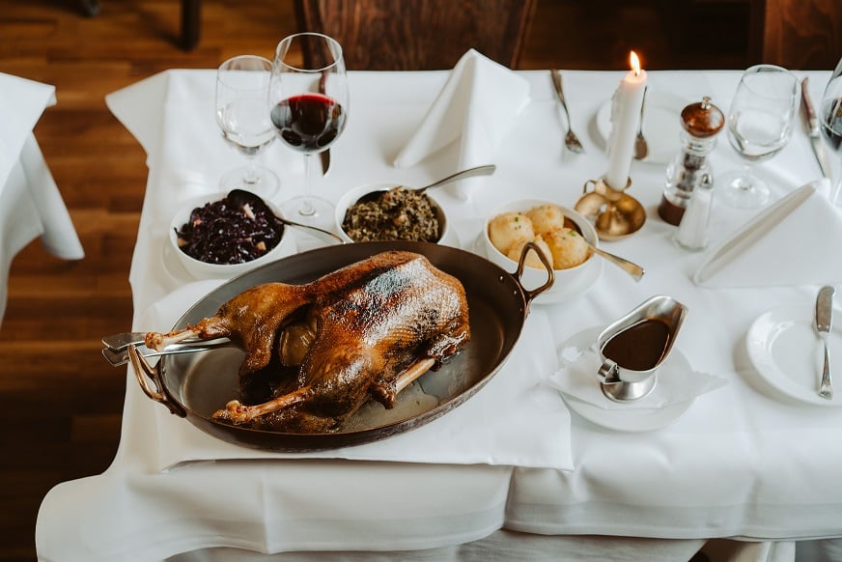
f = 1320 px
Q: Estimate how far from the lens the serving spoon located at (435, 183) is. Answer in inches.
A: 63.6 inches
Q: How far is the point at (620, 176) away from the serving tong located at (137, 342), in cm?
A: 61.3 centimeters
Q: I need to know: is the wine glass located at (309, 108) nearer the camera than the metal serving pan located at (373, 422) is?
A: no
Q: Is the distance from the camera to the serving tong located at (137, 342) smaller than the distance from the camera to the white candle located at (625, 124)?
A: yes
